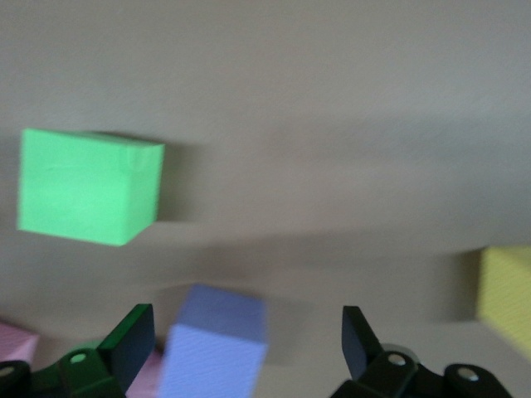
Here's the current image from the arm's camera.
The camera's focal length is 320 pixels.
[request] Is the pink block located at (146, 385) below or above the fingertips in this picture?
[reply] Below.
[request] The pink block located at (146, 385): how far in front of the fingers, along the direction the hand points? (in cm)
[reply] About 7.2 centimetres.
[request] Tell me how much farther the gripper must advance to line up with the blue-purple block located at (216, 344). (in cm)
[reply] About 3.6 centimetres.
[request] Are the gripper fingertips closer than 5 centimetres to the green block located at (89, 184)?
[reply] Nope.
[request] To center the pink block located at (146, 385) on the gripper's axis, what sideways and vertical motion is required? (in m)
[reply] 0.083 metres to the left and 0.085 metres down.
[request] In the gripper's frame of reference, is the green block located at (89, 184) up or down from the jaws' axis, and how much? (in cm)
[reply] 7.1 centimetres up.
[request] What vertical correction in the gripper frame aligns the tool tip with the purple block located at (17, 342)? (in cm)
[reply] 5.7 centimetres down.
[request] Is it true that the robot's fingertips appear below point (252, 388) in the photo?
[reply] Nope.
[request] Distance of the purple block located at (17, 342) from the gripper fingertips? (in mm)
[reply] About 215 millimetres.
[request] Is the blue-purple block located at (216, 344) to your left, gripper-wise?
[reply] Yep.
